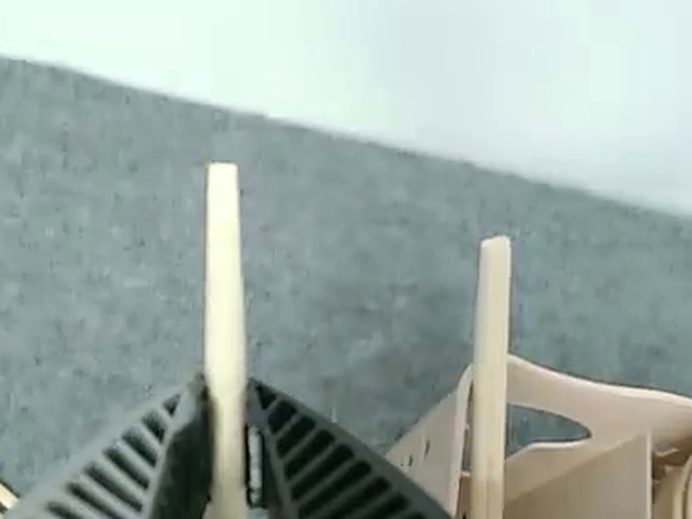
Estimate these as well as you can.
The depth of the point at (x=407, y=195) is 0.476 m.
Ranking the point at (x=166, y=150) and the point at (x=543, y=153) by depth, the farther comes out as the point at (x=543, y=153).
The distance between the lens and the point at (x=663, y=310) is 0.501 m.
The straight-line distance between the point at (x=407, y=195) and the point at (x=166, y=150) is 0.137 m.
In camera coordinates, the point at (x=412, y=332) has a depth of 0.447 m.
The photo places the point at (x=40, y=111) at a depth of 0.420 m.
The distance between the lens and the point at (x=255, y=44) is 0.466 m.
